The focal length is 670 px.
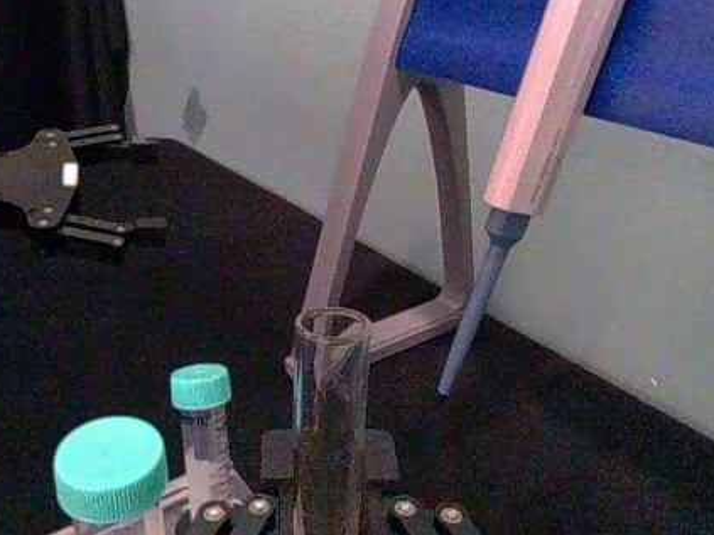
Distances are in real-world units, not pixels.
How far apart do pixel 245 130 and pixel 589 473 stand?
0.522 meters

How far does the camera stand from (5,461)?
0.357m

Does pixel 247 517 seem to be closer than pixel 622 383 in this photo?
Yes

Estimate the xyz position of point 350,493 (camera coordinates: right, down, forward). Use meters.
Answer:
(-0.002, 0.048, 0.145)

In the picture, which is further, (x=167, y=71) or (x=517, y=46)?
(x=167, y=71)

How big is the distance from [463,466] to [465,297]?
15.4 cm

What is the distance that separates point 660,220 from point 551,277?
9.1 centimetres

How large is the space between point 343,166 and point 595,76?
0.155 metres

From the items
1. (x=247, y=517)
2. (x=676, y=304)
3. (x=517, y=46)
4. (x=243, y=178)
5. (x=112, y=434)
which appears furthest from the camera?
(x=243, y=178)

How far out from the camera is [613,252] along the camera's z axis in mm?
441

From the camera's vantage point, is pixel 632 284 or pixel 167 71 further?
pixel 167 71

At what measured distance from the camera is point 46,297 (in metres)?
0.512

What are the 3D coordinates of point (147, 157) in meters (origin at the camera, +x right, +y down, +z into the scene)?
(-0.135, -0.071, 0.417)

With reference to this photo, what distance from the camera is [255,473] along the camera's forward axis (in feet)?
1.210

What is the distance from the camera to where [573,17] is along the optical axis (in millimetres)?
261

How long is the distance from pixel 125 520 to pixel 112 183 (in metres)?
0.610

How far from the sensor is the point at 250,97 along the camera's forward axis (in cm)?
72.3

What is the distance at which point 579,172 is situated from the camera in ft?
1.449

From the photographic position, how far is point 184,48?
31.83 inches

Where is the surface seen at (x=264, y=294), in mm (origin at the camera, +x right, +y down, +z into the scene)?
(-76, 22, 539)

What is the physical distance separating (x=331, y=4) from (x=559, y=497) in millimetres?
432

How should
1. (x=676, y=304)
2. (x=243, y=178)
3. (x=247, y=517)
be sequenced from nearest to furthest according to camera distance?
(x=247, y=517) < (x=676, y=304) < (x=243, y=178)

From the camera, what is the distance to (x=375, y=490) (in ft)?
0.482
